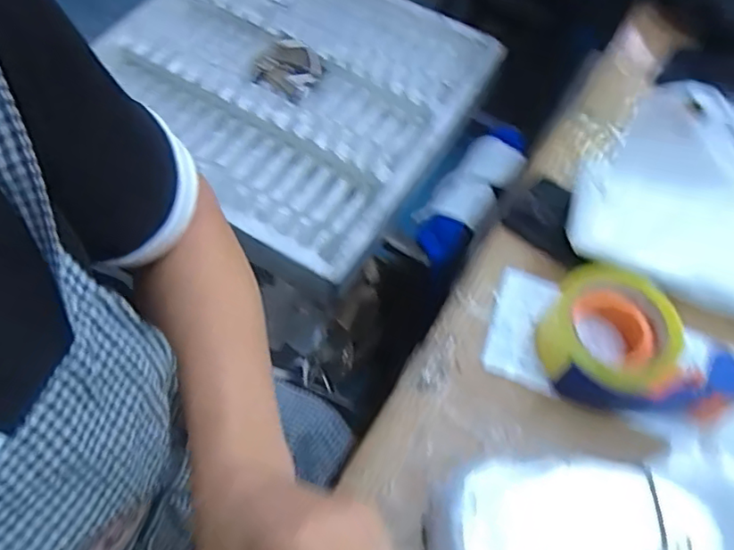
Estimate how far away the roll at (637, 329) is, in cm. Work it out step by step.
Opposite edges: (535, 334), (685, 334)
Actual size ≈ 12.8 cm
Apparent size = 685 - 535 = 150 px
Focal length ≈ 600 px
Distance = focal length * actual size / apparent size = 600 * 12.8 / 150 = 51.2 cm
